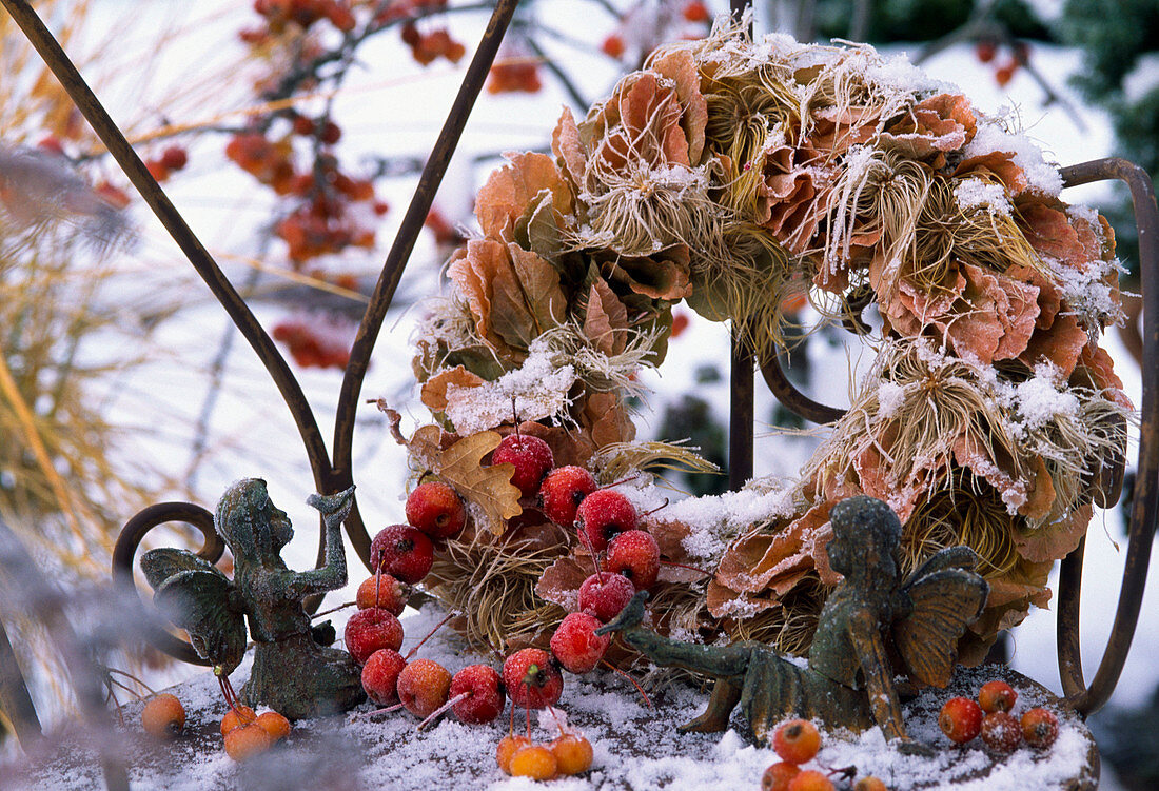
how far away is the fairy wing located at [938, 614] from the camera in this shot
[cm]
47.0 cm.
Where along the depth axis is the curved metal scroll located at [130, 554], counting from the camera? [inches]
21.2 in.
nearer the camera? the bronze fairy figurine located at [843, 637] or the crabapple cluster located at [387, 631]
The bronze fairy figurine.
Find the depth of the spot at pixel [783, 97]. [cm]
58.0 cm.
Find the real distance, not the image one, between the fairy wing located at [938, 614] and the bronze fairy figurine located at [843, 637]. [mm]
34 mm.
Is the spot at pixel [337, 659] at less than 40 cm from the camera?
No.
